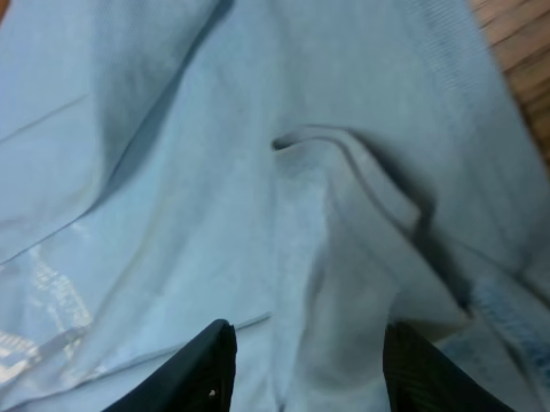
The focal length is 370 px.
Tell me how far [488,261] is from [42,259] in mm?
222

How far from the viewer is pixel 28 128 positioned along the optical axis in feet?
0.635

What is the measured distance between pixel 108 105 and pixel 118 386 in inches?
5.85

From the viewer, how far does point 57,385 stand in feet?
0.764

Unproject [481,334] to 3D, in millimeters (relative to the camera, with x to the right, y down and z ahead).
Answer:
(61, 38, 104)

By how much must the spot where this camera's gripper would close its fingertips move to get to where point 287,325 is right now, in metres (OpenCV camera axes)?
(-0.004, 0.009, 0.040)

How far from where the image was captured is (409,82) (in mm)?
100

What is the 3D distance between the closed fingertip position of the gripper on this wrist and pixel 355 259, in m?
0.031

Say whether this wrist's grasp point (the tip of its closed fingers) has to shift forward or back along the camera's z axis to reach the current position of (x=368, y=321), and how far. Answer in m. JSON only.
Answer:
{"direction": "forward", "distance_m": 0.023}

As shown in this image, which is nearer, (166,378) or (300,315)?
(166,378)

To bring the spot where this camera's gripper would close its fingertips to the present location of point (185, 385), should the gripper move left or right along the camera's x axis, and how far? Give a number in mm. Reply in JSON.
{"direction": "left", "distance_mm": 23}

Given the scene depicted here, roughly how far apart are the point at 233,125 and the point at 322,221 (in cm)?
4.8

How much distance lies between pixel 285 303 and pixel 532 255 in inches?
3.11

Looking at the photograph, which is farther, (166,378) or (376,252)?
(376,252)

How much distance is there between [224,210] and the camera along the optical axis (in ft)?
0.477

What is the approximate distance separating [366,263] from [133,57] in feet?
0.370

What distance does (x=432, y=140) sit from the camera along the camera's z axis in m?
0.100

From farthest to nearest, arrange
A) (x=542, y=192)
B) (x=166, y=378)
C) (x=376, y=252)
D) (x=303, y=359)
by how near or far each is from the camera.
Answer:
(x=303, y=359) > (x=376, y=252) > (x=542, y=192) > (x=166, y=378)

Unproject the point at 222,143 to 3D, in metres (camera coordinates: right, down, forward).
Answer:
(-0.019, -0.023, 0.138)

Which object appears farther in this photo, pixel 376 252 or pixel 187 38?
pixel 187 38

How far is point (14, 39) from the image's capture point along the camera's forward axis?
0.182 m

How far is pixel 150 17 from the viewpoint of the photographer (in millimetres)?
136

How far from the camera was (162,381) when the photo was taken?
6.4 centimetres

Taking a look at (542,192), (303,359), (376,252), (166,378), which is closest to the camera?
(166,378)

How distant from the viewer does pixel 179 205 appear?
0.154 metres

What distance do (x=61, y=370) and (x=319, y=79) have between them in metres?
0.224

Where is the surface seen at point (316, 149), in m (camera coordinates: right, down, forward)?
(0.013, -0.018, 0.114)
